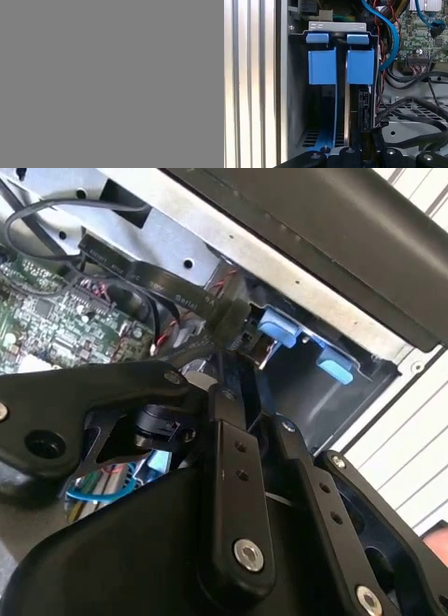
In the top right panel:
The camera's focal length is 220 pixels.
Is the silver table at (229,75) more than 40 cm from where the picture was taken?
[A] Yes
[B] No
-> B
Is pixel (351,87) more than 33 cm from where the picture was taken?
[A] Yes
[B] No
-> B
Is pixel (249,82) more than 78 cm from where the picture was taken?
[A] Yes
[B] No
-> B
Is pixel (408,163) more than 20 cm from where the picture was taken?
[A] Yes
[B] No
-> B
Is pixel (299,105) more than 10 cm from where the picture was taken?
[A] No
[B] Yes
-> B
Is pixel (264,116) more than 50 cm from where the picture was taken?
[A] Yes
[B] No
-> B
